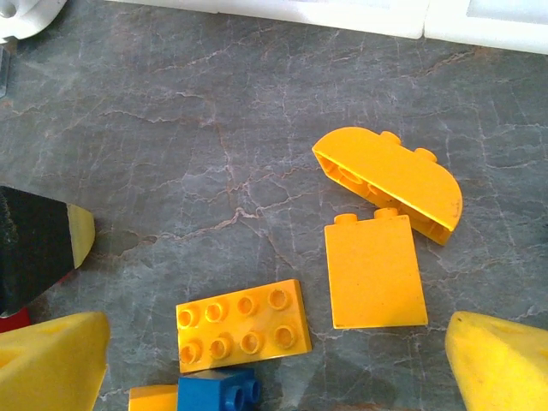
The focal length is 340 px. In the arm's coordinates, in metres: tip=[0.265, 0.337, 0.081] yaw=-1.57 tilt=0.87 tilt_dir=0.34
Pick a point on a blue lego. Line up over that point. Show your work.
Blue lego: pixel (231, 389)
Where the gripper would land: (331, 327)
Gap right in the picture ≈ -0.035 m
Gap up in the picture ≈ -0.023 m
Picture right, in the arm's axes = (cos(yaw), sin(yaw)) = (cos(-1.57), sin(-1.57)) = (0.001, -1.000)
Picture up, in the arm's axes = (-sin(yaw), cos(yaw)) = (1.000, 0.001)
Move = gap right × picture right + gap up × picture up = -0.035 × (0.001, -1.000) + (-0.023) × (1.000, 0.001) = (-0.023, 0.035) m
Goal = tip + move = (0.265, 0.337) + (-0.023, 0.035) = (0.242, 0.372) m
Length of the move = √((-0.023)² + 0.035²) = 0.042 m
Lined up already (within 0.02 m)? 0.042 ≥ 0.02, so no
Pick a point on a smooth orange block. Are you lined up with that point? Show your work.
Smooth orange block: pixel (375, 287)
Where the gripper would land: (331, 327)
Gap right in the picture ≈ 0.024 m
Gap up in the picture ≈ 0.013 m
Picture right, in the arm's axes = (cos(yaw), sin(yaw)) = (cos(-1.57), sin(-1.57)) = (0.001, -1.000)
Picture up, in the arm's axes = (-sin(yaw), cos(yaw)) = (1.000, 0.001)
Move = gap right × picture right + gap up × picture up = 0.024 × (0.001, -1.000) + 0.013 × (1.000, 0.001) = (0.013, -0.024) m
Goal = tip + move = (0.265, 0.337) + (0.013, -0.024) = (0.278, 0.313) m
Length of the move = √(0.013² + (-0.024)²) = 0.027 m
Lined up (within 0.02 m)? 0.027 ≥ 0.02, so no
